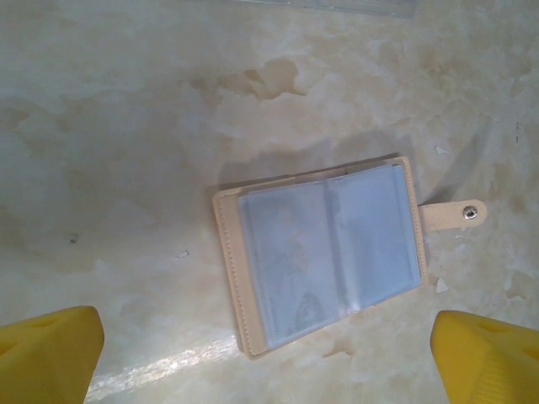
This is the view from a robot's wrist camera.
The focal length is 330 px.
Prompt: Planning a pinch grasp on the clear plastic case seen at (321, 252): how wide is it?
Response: 0.094 m

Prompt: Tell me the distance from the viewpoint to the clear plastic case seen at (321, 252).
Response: 0.219 m

